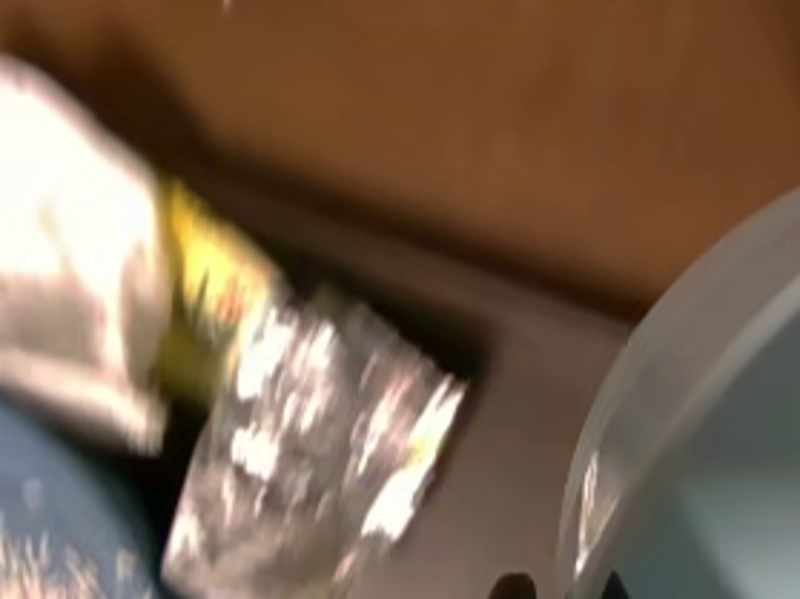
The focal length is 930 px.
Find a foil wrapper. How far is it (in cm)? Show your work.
Pixel: (328, 425)
Edge pixels: (198, 447), (398, 541)
Size in the image = √((398 - 198)² + (541 - 447)²) = 221 px
Real size ≈ 6.3 cm
Distance from the camera = focal length · real size / size in the image = 930 · 6.3 / 221 = 26.5 cm
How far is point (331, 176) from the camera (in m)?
0.284
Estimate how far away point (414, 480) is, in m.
0.262
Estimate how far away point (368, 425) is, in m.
0.262
